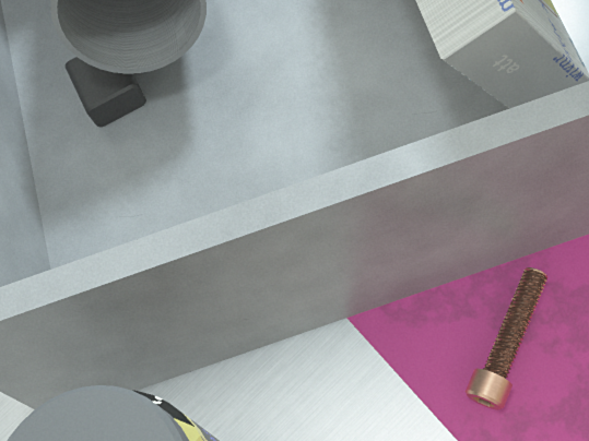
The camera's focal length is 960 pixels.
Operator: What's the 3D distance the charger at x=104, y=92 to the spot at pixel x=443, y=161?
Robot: 233 mm
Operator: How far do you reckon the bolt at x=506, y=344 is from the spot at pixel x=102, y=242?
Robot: 216 mm
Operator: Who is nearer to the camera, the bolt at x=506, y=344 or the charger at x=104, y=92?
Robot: The bolt
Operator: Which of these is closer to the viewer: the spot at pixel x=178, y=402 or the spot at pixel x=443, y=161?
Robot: The spot at pixel x=443, y=161
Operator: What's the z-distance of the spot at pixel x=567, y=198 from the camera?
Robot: 414 mm
